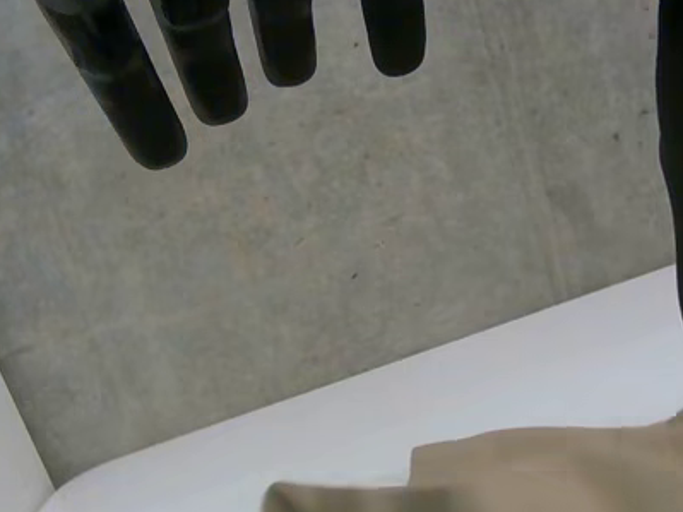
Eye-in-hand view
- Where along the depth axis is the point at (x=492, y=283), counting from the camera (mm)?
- 706 millimetres.
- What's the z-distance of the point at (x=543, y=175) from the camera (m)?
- 0.695 metres.
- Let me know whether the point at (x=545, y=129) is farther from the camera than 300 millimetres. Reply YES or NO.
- YES.
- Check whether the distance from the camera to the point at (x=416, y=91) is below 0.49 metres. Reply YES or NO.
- NO.
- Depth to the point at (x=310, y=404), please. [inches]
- 26.4 inches.
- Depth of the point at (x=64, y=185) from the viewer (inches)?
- 26.4 inches.
